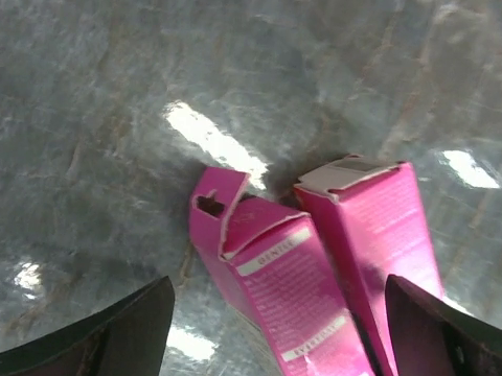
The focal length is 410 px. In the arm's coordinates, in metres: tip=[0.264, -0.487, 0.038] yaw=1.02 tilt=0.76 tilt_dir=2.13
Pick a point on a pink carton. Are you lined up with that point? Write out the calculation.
Pink carton: at (259, 247)
Where the gripper would land if lowered vertically: (278, 286)
Error right in the picture: about -0.012 m
Error up in the picture: about 0.020 m
Picture right, in the arm's axes = (cos(yaw), sin(yaw)) = (cos(1.02), sin(1.02)) = (0.523, 0.852)
Picture up, in the arm's axes = (-sin(yaw), cos(yaw)) = (-0.852, 0.523)
Move = error right * picture right + error up * picture up = -0.012 * (0.523, 0.852) + 0.020 * (-0.852, 0.523) = (-0.023, 0.000) m
New position = tip + move = (0.264, -0.487) + (-0.023, 0.000) = (0.241, -0.487) m
Length of the move = sqrt((-0.023)^2 + 0.000^2) = 0.023 m
Lined up (within 0.02 m)? 0.023 >= 0.02, so no
